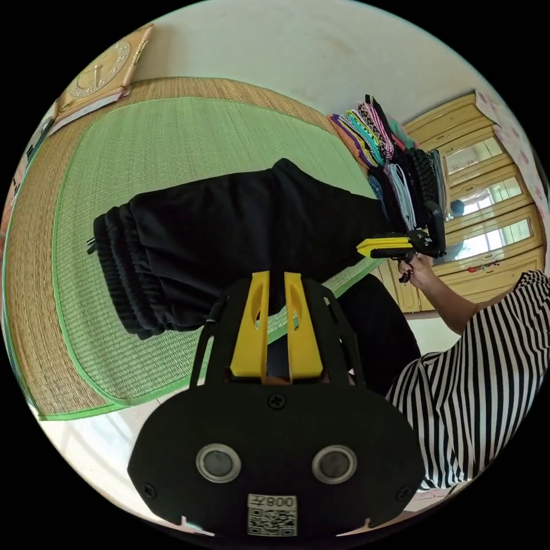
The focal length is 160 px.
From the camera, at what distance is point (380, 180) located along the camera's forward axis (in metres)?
0.644

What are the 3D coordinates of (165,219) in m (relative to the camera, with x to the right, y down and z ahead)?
(-0.178, -0.095, 0.208)

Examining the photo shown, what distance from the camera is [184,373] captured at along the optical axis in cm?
19.2

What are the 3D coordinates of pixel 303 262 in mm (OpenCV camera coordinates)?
(54, -39, 336)

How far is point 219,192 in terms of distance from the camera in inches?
10.53

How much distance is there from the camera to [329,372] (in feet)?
0.199

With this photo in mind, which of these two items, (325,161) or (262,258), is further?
(325,161)

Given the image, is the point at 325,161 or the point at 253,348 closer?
the point at 253,348

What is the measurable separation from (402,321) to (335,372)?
48.7cm

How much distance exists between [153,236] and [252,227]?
17.1 cm

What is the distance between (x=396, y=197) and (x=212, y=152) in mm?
848

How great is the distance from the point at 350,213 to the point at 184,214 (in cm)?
48.3

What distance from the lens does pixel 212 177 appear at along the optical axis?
0.266 metres

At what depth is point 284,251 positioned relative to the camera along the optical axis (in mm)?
318

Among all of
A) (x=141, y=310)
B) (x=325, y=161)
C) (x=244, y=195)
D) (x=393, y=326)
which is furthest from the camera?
(x=325, y=161)

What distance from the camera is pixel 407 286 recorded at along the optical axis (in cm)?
149.9

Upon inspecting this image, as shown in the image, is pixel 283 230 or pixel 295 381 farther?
pixel 283 230

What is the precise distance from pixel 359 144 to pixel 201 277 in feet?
3.237

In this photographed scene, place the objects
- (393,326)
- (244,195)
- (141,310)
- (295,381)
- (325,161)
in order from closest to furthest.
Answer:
(295,381) < (141,310) < (244,195) < (393,326) < (325,161)

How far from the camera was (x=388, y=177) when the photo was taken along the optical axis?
2.024 feet

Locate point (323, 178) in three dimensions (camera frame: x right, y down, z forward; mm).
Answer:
(149, -332, 455)

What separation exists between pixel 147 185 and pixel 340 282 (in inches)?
18.12

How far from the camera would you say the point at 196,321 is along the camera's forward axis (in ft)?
0.690
